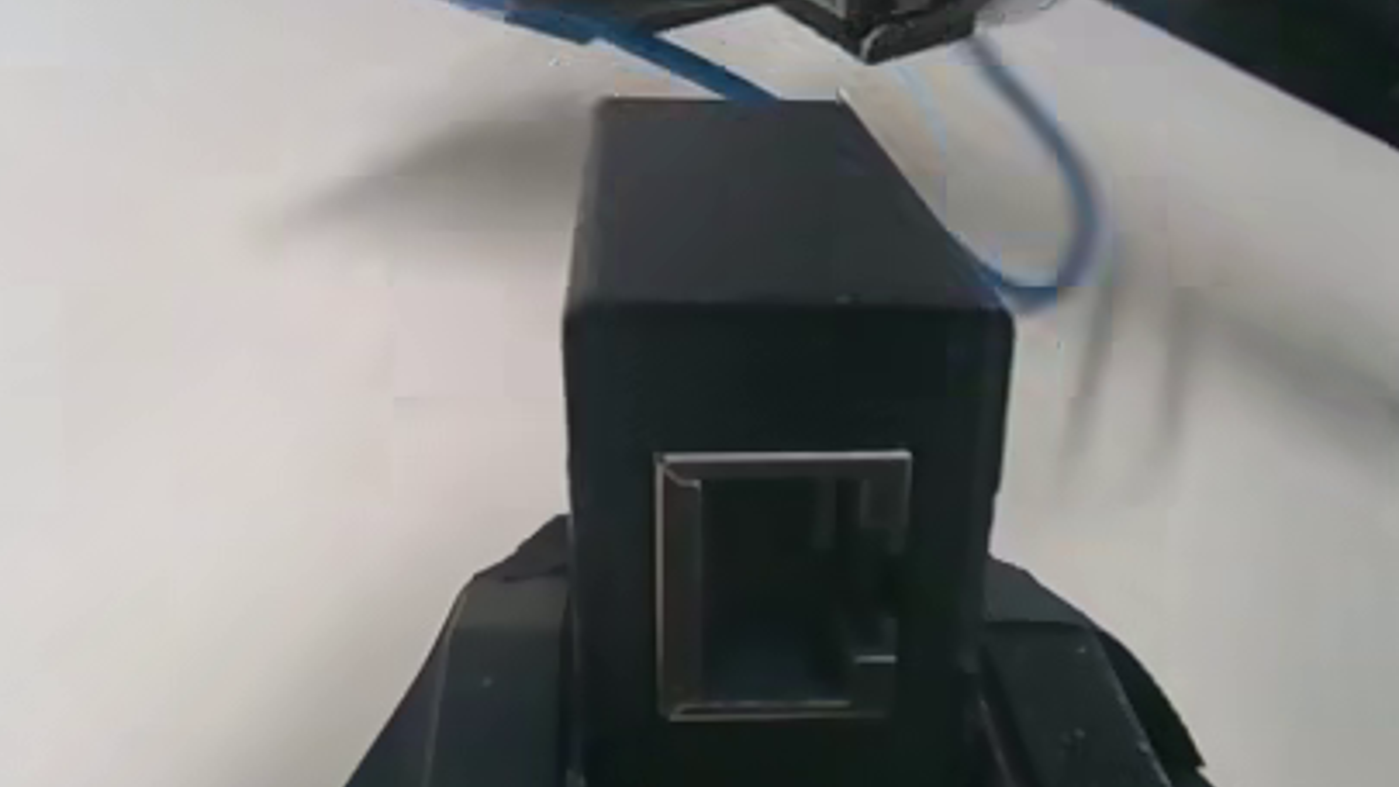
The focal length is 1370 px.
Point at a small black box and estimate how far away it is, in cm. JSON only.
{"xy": [785, 491], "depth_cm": 6.6}
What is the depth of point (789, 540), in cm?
6.7
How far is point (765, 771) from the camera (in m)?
0.069
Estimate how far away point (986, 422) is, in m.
0.066
